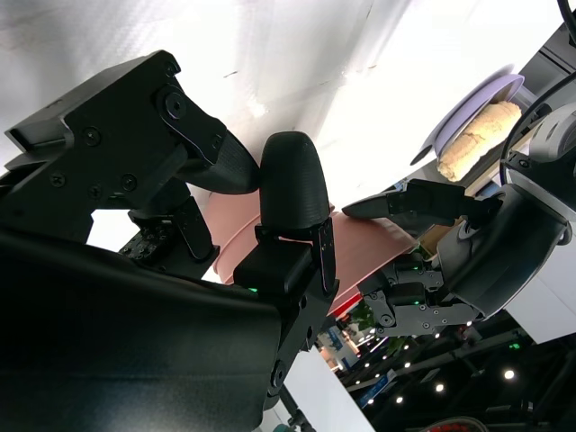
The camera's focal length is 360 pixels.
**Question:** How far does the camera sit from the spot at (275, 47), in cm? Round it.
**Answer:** About 23 cm.

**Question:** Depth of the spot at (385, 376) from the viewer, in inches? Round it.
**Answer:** Somewhere near 185 in.

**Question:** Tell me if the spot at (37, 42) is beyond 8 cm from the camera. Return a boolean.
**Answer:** True

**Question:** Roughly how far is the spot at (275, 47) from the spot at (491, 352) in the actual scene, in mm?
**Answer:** It comes to 4888 mm.

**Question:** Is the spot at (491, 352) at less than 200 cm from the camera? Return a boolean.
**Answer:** False

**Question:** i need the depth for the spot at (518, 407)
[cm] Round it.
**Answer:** The depth is 320 cm.

